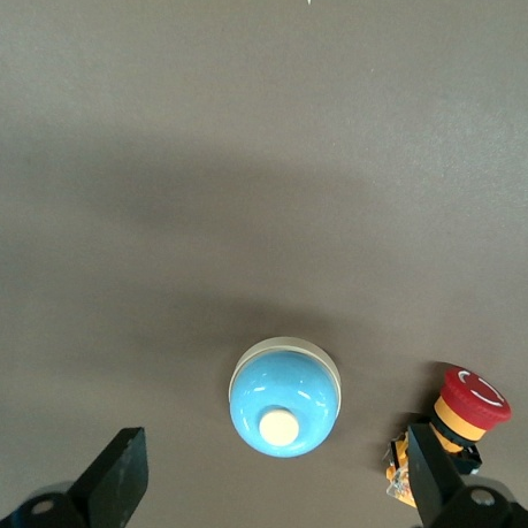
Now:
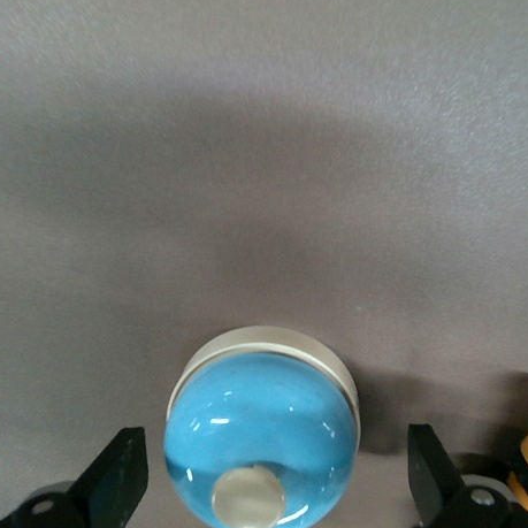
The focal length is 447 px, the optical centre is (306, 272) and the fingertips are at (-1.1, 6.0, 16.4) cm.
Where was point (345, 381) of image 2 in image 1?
[332, 368]
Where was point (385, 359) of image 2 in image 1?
[354, 354]
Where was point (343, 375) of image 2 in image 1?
[331, 365]
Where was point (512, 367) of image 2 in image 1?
[428, 358]
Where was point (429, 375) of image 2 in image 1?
[380, 364]
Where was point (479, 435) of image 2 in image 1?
[411, 400]
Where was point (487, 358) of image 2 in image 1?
[413, 353]
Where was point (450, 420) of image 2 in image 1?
[392, 391]
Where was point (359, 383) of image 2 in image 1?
[339, 370]
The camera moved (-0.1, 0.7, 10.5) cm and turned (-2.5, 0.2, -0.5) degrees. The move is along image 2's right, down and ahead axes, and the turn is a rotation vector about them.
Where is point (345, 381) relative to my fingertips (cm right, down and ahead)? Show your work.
Match in image 1: (332, 368)
Lens distortion: small
Without the rotation = (332, 368) rotated by (2.5, -0.2, 0.5) degrees = (329, 348)
Shift in y = 348 − 381 = -33 px
Pixels from centre = 348 − 272 = 76 px
Depth = (focal length × move down − pixels from centre × move ahead) / shift = (447 × 0.7 − 76 × 10.5) / (-33) = (312.9 − 798) / (-33) = -485.1 / (-33) = 14.7 cm
Right of the camera = (x − centre x) × depth / focal length = (345 − 306) × 14.7 / 447 = 1.3 cm
Down from the camera = (y − centre y) × depth / focal length = (381 − 272) × 14.7 / 447 = 3.6 cm
Offset = (right, down, depth) − fingertips = (1.3, 3.6, 14.7) − (-1.1, 6.0, 16.4) = (2.4, -2.4, -1.7) cm
Would the fingertips close on that exact spot? no
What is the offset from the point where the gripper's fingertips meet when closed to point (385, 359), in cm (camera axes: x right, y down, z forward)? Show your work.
Match in image 1: (354, 354)
Lens distortion: small
Without the rotation = (354, 354) rotated by (2.5, -0.2, 0.5) degrees = (351, 334)
Shift in x = 351 − 385 = -34 px
Pixels from centre = 351 − 306 = 45 px
Depth = (focal length × move right − pixels from centre × move ahead) / shift = (447 × (-0.1) − 45 × 10.5) / (-34) = (-44.7 − 472.5) / (-34) = -517.2 / (-34) = 15.2 cm
Right of the camera = (x − centre x) × depth / focal length = (385 − 306) × 15.2 / 447 = 2.7 cm
Down from the camera = (y − centre y) × depth / focal length = (359 − 272) × 15.2 / 447 = 3.0 cm
Offset = (right, down, depth) − fingertips = (2.7, 3.0, 15.2) − (-1.1, 6.0, 16.4) = (3.8, -3.0, -1.2) cm
Would the fingertips close on that exact spot? no
